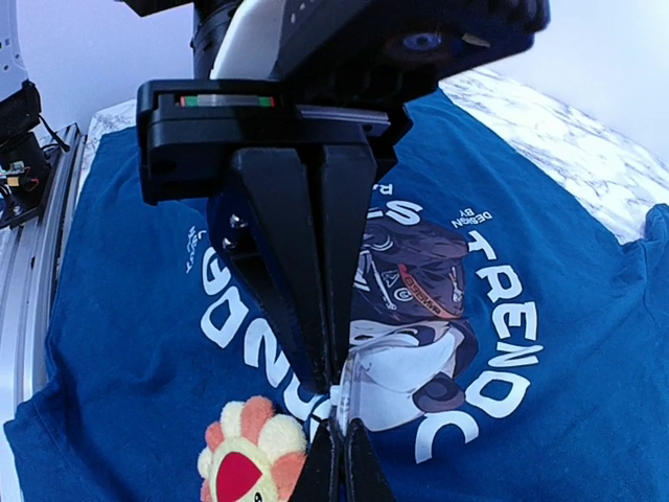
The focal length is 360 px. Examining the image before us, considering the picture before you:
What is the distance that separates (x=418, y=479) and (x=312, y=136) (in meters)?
0.138

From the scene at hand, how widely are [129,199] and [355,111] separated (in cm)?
24.9

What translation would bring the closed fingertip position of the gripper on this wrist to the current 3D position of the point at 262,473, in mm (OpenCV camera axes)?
(-26, 22, 8)

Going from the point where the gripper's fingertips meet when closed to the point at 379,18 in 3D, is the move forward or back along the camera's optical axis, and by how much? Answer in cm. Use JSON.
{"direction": "back", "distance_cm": 4.4}

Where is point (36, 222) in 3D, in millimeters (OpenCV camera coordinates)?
(-333, -31, 298)

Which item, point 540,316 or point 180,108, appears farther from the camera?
point 540,316

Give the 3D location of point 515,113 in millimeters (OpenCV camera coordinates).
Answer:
(248, -188, 426)

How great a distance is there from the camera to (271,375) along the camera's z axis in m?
0.160

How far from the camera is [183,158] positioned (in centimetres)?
9.2

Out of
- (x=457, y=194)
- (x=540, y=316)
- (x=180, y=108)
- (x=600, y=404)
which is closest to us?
(x=180, y=108)

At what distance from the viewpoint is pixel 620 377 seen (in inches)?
6.00

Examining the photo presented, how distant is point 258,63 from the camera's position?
96 millimetres

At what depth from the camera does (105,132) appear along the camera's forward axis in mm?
415

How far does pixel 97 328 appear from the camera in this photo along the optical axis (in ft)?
0.616

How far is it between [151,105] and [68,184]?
389 millimetres

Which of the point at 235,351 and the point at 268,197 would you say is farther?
the point at 235,351

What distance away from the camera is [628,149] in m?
0.376

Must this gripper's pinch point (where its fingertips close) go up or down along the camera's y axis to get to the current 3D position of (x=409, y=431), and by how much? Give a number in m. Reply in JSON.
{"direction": "down", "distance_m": 0.024}

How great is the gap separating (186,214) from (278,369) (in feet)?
0.519

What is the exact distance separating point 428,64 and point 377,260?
16.2 cm

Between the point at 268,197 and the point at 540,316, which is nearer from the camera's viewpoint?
the point at 268,197

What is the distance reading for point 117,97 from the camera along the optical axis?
1.756ft

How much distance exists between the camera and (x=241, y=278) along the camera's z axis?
133mm

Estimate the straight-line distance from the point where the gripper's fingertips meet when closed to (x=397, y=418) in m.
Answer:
0.055

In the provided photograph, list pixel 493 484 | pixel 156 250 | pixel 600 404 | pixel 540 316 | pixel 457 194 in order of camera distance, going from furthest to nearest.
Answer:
pixel 457 194
pixel 156 250
pixel 540 316
pixel 600 404
pixel 493 484

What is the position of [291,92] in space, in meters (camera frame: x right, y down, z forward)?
(-0.014, -0.050, 0.106)
